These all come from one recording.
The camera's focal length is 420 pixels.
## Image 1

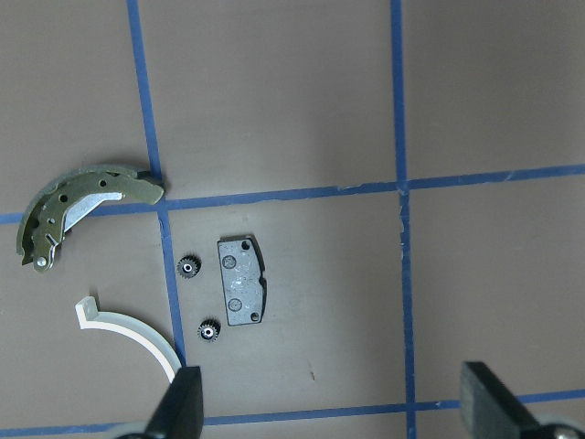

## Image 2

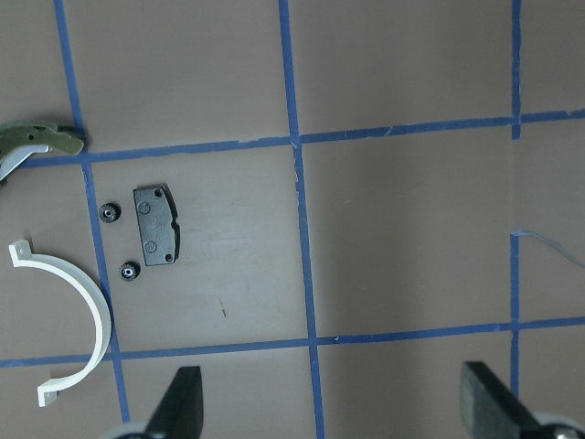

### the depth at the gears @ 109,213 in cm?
~48.2 cm

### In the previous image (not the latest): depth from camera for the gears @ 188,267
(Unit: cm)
~42.6 cm

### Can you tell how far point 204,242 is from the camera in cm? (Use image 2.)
~49.2 cm

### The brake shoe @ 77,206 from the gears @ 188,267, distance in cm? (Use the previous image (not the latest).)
~12.1 cm

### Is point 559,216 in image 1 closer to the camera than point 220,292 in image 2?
Yes

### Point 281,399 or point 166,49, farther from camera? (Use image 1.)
Point 281,399

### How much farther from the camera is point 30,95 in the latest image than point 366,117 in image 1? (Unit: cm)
6.2 cm

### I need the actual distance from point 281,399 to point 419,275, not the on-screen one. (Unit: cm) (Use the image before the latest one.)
~19.8 cm

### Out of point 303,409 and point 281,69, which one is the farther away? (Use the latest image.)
Point 303,409

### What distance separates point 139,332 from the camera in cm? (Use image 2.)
~51.3 cm

